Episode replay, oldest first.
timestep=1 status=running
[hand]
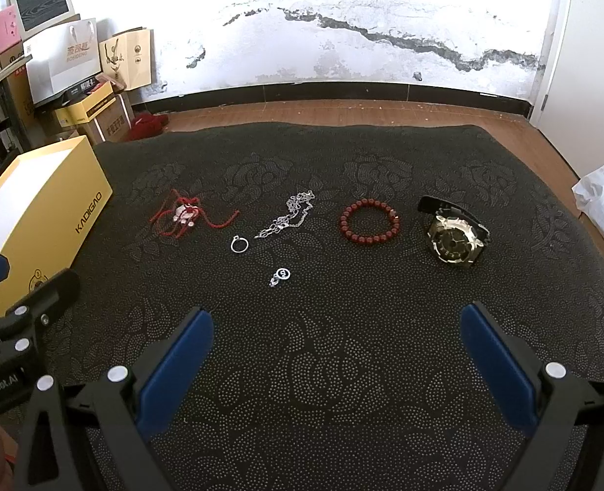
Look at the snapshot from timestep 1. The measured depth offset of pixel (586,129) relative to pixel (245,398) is 65.0 centimetres.
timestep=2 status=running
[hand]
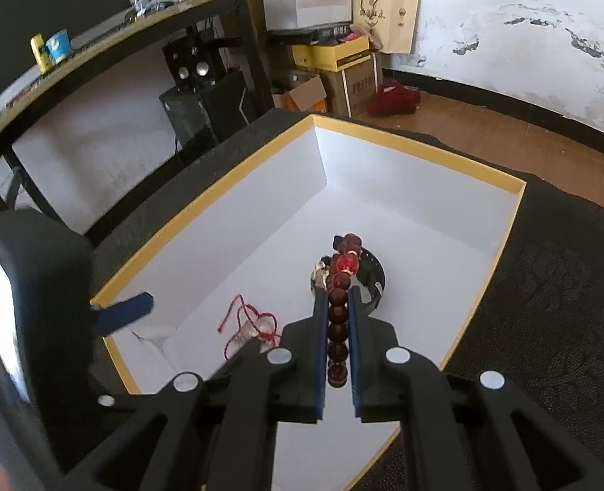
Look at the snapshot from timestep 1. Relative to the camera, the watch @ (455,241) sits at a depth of 26.5 centimetres.
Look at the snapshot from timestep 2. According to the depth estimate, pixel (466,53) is 109.9 centimetres from the camera.
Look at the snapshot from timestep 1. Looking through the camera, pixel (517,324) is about 22.8 centimetres away.
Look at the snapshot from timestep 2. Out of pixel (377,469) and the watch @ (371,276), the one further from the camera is the watch @ (371,276).
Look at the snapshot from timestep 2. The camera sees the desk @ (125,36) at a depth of 49.4 centimetres.
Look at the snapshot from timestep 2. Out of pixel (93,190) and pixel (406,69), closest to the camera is pixel (93,190).
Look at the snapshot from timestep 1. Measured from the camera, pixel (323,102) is 151.6 centimetres away.
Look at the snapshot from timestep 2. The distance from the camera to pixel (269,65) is 129.5 centimetres.
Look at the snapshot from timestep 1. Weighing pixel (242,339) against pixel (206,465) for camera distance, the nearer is pixel (206,465).
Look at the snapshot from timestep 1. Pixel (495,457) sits 15.7 centimetres from the camera.
